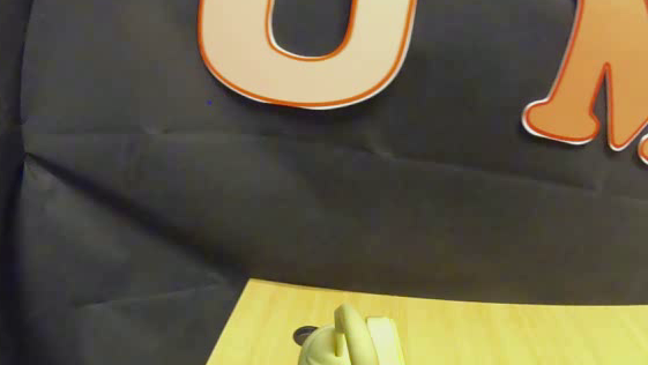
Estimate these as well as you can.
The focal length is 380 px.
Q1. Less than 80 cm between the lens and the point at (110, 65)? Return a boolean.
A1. true

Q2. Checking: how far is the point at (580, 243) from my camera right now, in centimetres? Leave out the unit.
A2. 49.6

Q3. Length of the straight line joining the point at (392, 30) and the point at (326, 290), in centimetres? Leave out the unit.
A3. 53.1

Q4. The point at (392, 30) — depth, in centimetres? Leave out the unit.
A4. 38.1

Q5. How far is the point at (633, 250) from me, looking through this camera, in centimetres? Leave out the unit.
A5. 48.3

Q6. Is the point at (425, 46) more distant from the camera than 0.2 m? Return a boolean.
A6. true

